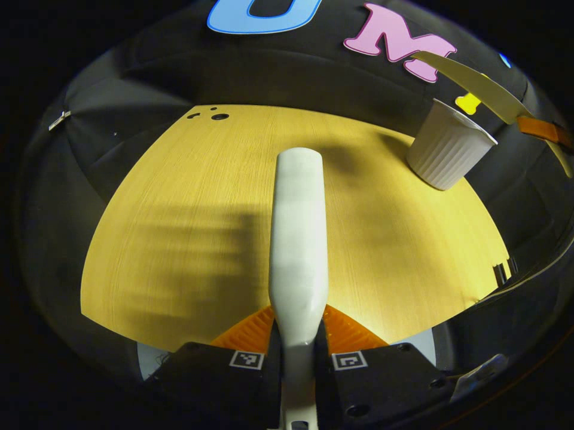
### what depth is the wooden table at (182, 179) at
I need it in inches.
11.5

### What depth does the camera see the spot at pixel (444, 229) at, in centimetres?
32.8

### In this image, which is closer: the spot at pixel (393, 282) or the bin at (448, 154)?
spot at pixel (393, 282)

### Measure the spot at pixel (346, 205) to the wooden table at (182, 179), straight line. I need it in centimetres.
28.9

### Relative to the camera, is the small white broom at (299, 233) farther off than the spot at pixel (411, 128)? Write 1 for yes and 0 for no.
0

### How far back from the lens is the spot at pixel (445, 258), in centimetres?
27.9

